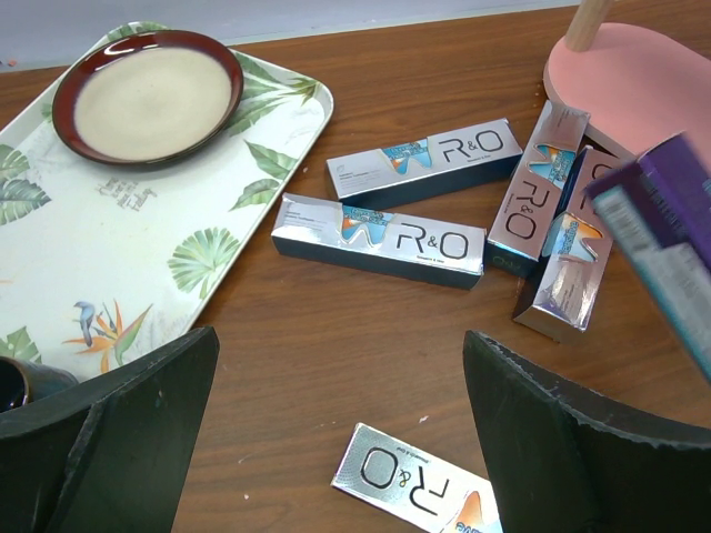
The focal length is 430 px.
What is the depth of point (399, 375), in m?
0.369
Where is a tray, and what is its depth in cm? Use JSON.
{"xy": [117, 254], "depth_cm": 40.8}
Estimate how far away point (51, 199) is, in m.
0.434
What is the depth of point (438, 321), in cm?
38.9
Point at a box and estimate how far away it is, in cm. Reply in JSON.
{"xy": [408, 247], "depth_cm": 37.5}
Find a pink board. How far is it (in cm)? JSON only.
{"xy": [642, 86], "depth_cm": 47.1}
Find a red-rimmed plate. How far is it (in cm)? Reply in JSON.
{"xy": [149, 97], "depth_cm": 47.9}
